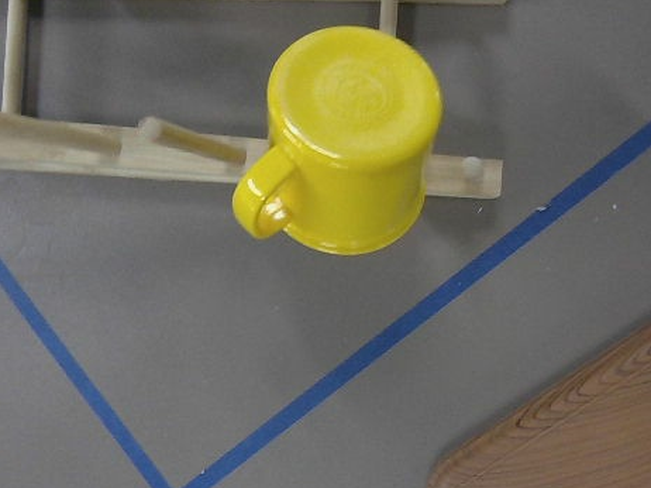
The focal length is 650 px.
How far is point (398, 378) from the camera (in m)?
0.353
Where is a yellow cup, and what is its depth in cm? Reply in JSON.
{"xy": [355, 96], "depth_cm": 24.2}
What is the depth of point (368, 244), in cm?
28.7
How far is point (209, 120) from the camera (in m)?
0.361
